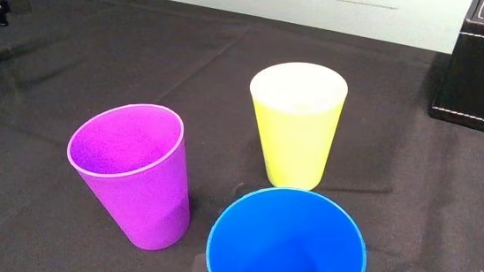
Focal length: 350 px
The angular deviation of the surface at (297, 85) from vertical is 14°.
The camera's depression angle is 39°.
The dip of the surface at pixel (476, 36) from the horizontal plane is 88°.
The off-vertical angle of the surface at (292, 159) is 6°.
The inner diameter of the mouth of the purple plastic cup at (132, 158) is 60 mm.
